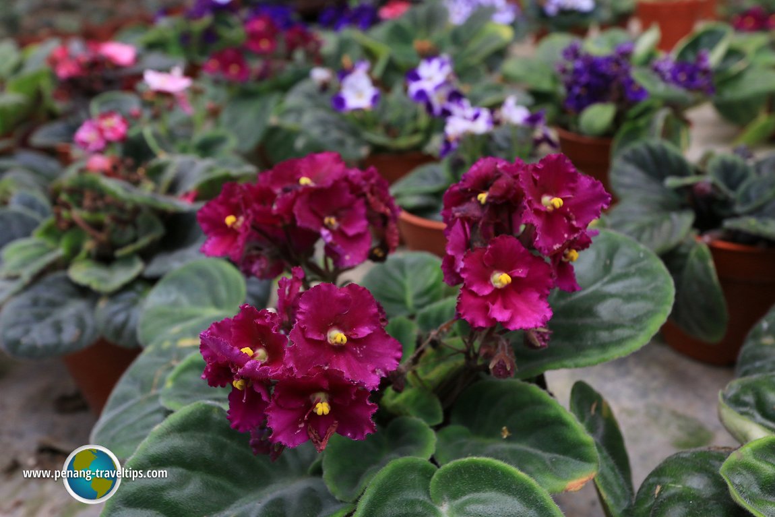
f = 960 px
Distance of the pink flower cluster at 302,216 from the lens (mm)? 434 mm.
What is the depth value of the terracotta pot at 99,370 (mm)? 593 mm.
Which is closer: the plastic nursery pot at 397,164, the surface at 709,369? The surface at 709,369.
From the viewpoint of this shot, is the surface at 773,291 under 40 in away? Yes.
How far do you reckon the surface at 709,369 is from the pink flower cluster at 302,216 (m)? 0.309 m.
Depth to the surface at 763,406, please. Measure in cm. 42.6 cm.
